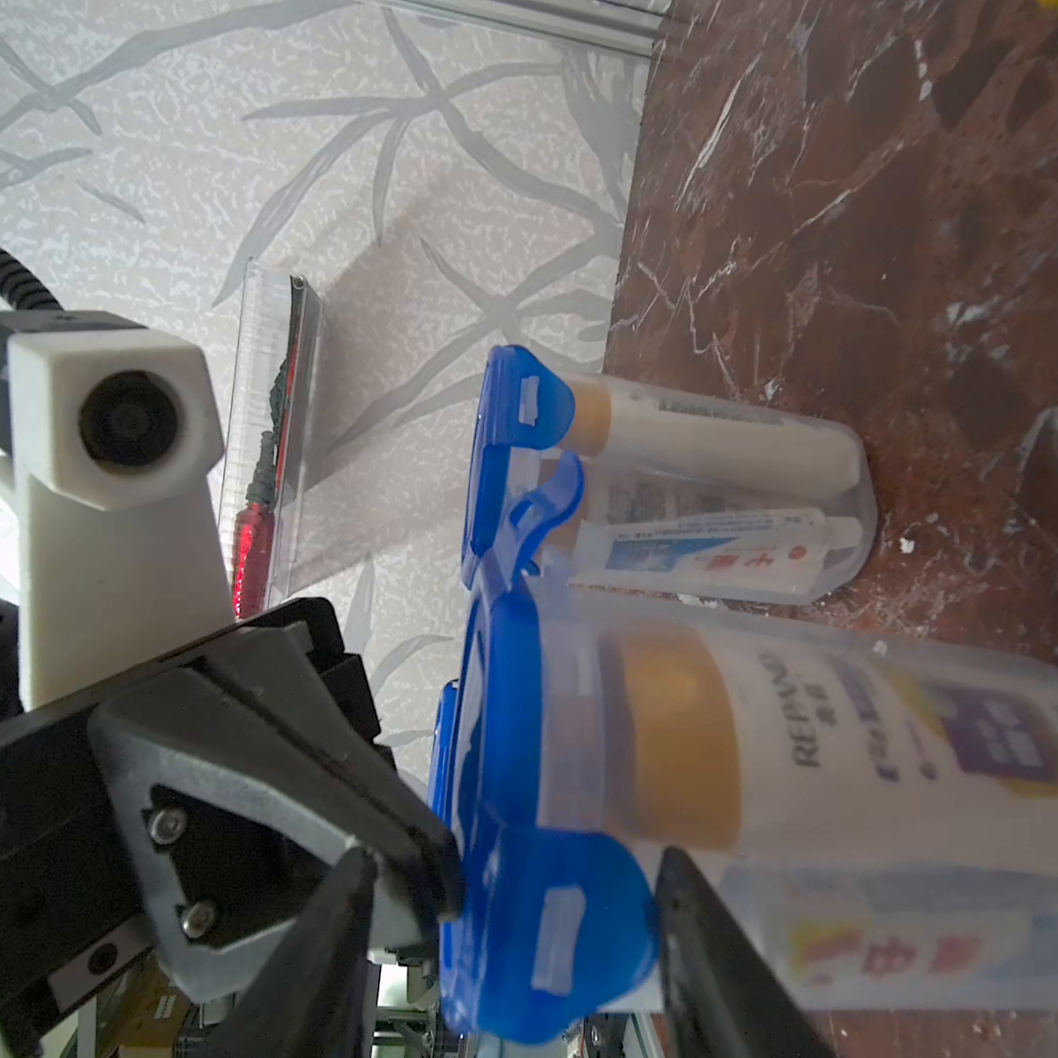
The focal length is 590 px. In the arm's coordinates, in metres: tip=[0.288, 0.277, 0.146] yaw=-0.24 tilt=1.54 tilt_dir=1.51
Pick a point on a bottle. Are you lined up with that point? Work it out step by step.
Bottle: pixel (919, 761)
Going straight down, the gripper lands at: (819, 903)
Offset right in the picture ≈ 0.016 m
Offset up in the picture ≈ 0.017 m
Picture right, in the arm's axes = (cos(yaw), sin(yaw)) = (cos(-0.24), sin(-0.24)) = (0.971, -0.238)
Picture up, in the arm's axes = (-sin(yaw), cos(yaw)) = (0.238, 0.971)
Move = offset right * picture right + offset up * picture up = 0.016 * (0.971, -0.238) + 0.017 * (0.238, 0.971) = (0.020, 0.013) m
Target = tip + move = (0.288, 0.277) + (0.020, 0.013) = (0.308, 0.290) m
Distance to move = sqrt(0.020^2 + 0.013^2) = 0.024 m
Lined up (within 0.02 m)? 0.024 >= 0.02, so no
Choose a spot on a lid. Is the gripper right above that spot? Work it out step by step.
Lid: pixel (494, 721)
Going straight down, the gripper lands at: (819, 903)
Offset right in the picture ≈ 0.017 m (measured parallel to the ground, though from here the point appears left of the landing spot)
Offset up in the picture ≈ 0.013 m
Picture right, in the arm's axes = (cos(yaw), sin(yaw)) = (cos(-0.24), sin(-0.24)) = (0.971, -0.238)
Picture up, in the arm's axes = (-sin(yaw), cos(yaw)) = (0.238, 0.971)
Move = offset right * picture right + offset up * picture up = 0.017 * (0.971, -0.238) + 0.013 * (0.238, 0.971) = (0.020, 0.009) m
Target = tip + move = (0.288, 0.277) + (0.020, 0.009) = (0.308, 0.286) m
Distance to move = sqrt(0.020^2 + 0.009^2) = 0.022 m
Lined up (within 0.02 m)? 0.022 >= 0.02, so no
